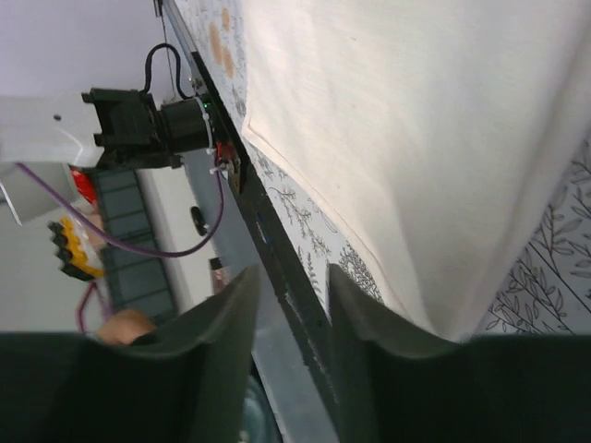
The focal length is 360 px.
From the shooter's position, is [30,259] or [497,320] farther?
[30,259]

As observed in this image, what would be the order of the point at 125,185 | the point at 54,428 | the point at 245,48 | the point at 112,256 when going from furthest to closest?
the point at 125,185
the point at 112,256
the point at 245,48
the point at 54,428

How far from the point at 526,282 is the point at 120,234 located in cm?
264.2

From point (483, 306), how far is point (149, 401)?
0.432 feet

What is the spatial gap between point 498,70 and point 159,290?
2449 millimetres

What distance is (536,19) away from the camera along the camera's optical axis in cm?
9.3

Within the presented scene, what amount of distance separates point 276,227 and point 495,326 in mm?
248

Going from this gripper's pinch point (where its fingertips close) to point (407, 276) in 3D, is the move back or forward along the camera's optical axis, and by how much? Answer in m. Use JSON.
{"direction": "forward", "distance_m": 0.030}

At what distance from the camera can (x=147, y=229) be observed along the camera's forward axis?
8.153 feet

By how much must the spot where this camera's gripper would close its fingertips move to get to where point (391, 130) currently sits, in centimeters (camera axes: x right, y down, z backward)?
(4.2, -6.0, -0.6)

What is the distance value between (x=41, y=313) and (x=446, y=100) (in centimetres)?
281.3

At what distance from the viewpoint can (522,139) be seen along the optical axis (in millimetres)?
106

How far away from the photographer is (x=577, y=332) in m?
0.11

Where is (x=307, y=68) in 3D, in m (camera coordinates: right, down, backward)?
(0.007, -0.088, -0.203)

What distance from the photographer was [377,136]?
0.540 ft

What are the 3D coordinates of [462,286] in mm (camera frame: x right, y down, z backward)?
(67, 25, -146)

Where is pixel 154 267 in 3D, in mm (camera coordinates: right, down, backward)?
(-929, 274, -2381)

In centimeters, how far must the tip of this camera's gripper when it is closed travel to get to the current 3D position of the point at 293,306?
23.9

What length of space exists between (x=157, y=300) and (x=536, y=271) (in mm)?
2420

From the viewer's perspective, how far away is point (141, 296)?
7.495 feet

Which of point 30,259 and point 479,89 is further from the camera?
point 30,259

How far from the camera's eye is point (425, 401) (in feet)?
0.13

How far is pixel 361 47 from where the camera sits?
0.16 metres

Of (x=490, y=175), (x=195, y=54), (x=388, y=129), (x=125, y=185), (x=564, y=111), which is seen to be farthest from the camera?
(x=125, y=185)

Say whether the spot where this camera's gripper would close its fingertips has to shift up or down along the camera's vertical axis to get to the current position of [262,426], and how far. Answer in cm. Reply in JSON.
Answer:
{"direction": "down", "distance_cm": 51.8}

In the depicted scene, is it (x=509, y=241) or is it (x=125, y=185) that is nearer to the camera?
(x=509, y=241)

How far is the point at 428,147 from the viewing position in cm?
13.9
